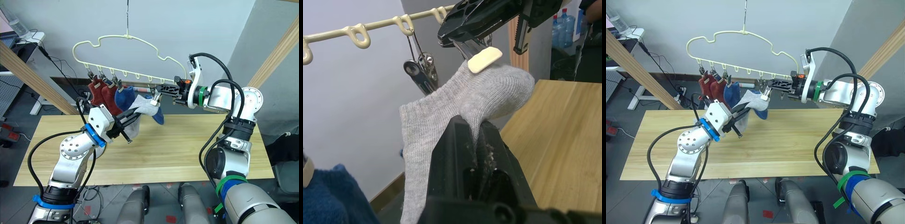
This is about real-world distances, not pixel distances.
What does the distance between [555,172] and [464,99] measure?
0.264 m

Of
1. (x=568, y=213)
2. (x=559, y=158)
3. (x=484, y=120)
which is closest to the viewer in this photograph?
(x=568, y=213)

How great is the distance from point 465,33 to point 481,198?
4.67 inches

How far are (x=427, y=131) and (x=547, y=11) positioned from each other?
0.452 feet

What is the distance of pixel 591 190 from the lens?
9.82 inches

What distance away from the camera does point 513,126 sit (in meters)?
0.412

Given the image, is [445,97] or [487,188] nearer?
[487,188]

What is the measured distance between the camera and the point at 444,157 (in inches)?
2.67

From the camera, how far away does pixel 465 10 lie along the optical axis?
0.142 metres

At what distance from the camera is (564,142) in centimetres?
32.9

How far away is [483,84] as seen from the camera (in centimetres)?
10.4

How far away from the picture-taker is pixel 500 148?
0.070m

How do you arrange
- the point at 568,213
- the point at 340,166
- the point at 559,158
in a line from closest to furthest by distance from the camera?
1. the point at 568,213
2. the point at 340,166
3. the point at 559,158

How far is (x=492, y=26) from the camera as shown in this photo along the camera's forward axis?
148mm

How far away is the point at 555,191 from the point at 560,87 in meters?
0.292

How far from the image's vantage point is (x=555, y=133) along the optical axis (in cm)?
35.3

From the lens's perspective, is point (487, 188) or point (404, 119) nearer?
point (487, 188)

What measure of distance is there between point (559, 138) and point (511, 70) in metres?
0.300

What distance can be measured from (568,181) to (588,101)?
208 millimetres

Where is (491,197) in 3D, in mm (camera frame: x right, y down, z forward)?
(14, 30, 62)

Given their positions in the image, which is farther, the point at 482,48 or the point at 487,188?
the point at 482,48

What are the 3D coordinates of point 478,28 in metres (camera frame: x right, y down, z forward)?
(0.023, -0.065, 0.144)

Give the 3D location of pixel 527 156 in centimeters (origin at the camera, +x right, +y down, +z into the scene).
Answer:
(14.5, 8.4, 33.8)
